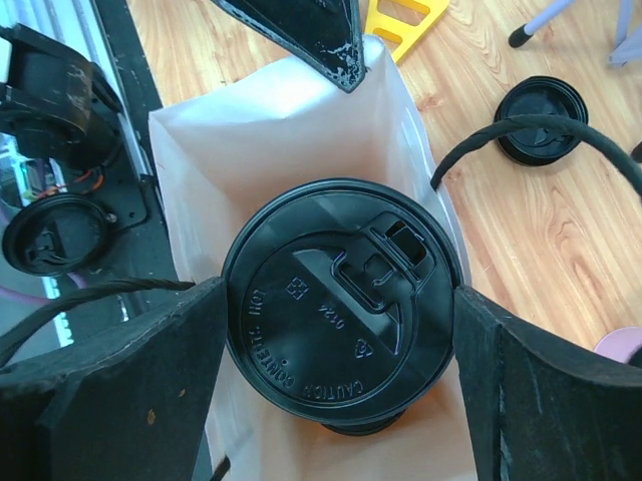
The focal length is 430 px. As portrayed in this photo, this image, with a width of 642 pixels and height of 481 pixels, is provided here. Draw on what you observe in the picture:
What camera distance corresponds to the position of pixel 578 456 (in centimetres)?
6.0

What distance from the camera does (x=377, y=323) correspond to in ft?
0.464

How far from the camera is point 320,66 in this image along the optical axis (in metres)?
0.186

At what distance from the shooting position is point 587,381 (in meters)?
0.059

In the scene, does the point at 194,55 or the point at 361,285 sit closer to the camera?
the point at 361,285

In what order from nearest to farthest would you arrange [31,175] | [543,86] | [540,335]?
[540,335], [543,86], [31,175]

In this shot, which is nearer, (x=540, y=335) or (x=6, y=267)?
(x=540, y=335)

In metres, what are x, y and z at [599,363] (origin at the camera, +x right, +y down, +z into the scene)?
(0.051, 0.022, 0.074)

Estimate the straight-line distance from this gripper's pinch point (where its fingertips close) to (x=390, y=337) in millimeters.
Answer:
24

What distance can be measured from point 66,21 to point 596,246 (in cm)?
66.0

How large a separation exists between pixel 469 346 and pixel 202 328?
0.248ft

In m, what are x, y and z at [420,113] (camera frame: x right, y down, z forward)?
(0.116, -0.146, 0.488)

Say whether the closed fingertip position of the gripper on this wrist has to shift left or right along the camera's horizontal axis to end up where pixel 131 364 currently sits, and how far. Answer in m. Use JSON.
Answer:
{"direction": "left", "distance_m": 0.044}

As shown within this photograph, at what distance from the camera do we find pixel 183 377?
0.366 ft

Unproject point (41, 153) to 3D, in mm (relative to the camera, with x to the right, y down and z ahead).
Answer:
(-242, -76, 392)

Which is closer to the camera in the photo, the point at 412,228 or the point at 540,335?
the point at 540,335

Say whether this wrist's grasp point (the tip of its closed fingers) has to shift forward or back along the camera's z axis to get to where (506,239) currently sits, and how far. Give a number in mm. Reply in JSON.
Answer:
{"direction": "forward", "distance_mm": 305}

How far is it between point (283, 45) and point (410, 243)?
10.4 cm

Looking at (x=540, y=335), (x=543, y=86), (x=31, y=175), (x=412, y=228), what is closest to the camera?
(x=540, y=335)

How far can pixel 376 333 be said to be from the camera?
5.58 inches

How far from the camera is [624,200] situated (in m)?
0.459

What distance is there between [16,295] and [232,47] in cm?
34.9

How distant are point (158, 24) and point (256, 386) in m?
0.509

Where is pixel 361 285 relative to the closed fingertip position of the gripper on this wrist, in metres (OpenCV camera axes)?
(0.007, -0.002, -0.007)

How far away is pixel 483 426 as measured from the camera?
0.105 m

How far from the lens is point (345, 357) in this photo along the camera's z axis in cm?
14.4

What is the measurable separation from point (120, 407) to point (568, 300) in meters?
0.466
